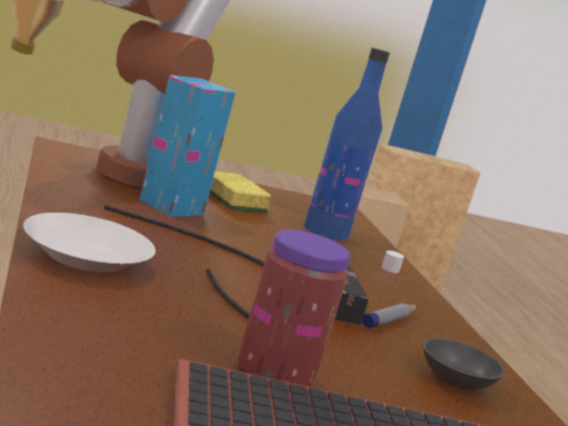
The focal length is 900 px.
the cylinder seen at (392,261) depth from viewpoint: 134 cm.
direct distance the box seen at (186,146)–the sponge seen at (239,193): 18 cm.
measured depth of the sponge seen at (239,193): 143 cm.
